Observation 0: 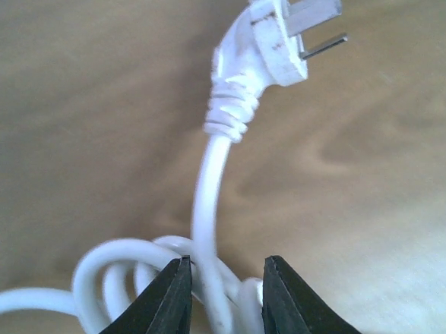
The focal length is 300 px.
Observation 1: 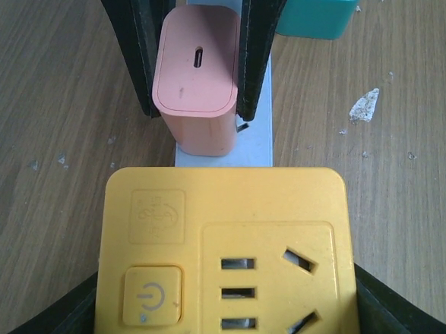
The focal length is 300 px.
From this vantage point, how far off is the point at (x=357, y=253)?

15.5 cm.

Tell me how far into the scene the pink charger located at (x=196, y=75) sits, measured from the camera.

9.6 cm.

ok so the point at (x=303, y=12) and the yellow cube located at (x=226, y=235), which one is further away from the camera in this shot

The point at (x=303, y=12).

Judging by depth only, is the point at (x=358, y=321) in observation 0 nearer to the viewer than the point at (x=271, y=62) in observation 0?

No.

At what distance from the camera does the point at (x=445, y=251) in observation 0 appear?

12.0 cm.

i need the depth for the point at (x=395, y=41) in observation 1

20.0 cm.

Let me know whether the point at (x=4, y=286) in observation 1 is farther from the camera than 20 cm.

No.

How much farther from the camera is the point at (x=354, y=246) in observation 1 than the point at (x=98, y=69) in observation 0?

3.8 cm.

